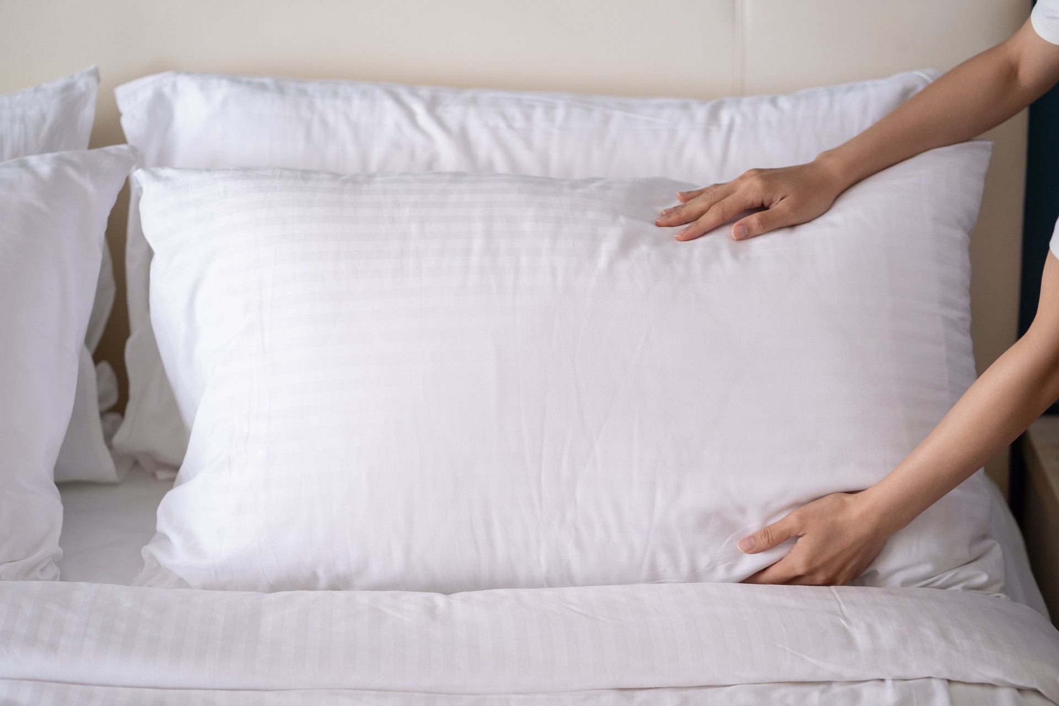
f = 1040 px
Input: What distance is the point at <682, 380> from the camera at, in centimeters? Number only.
Output: 87.6
Input: What's the range from the camera to the white pillow at <550, 378>, in centimeters? Number only.
Output: 87.6
Input: From where this photo was taken, how far away is the point at <673, 265>, in centimeters? Number only.
Output: 91.1
Input: Can you tell me whether the point at <677, 38> or the point at <391, 541> is closer to the camera?
Output: point at <391, 541>
